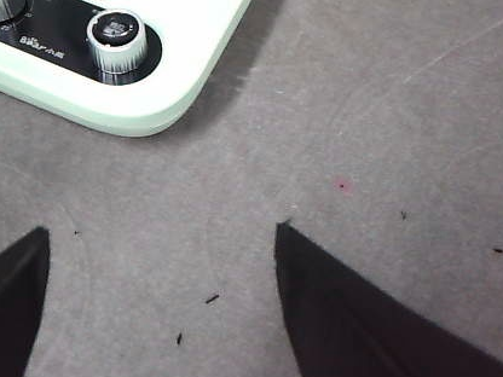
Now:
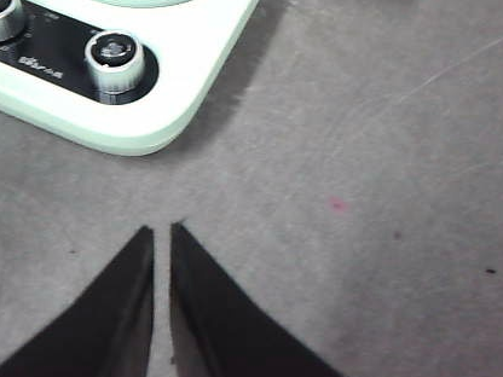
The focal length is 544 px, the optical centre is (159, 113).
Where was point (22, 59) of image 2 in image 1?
[22, 39]
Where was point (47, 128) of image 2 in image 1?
[50, 109]
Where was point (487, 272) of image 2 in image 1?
[496, 252]
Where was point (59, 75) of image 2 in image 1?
[61, 55]
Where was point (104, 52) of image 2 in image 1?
[106, 32]
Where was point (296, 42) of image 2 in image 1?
[301, 22]
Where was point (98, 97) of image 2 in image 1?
[100, 77]
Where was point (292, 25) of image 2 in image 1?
[296, 5]
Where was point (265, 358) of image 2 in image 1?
on the gripper
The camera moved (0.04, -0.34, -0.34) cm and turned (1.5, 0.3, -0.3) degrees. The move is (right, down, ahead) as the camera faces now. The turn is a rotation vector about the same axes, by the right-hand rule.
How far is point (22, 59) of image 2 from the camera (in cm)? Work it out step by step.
Same point in image 1: (22, 39)
Lens distortion: small
With the camera's turn undone = (22, 39) rotated by (-1.5, -0.3, 0.3) degrees = (20, 53)
Parallax in y = 53 - 59 = -6 px, too small to triangulate
Estimated depth: about 33.0 cm
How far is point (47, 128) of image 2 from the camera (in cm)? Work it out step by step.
Same point in image 1: (50, 109)
Lens distortion: small
With the camera's turn undone = (50, 109) rotated by (-1.5, -0.3, 0.3) degrees = (47, 123)
Parallax in y = 123 - 128 = -5 px, too small to triangulate
Estimated depth: about 33.1 cm
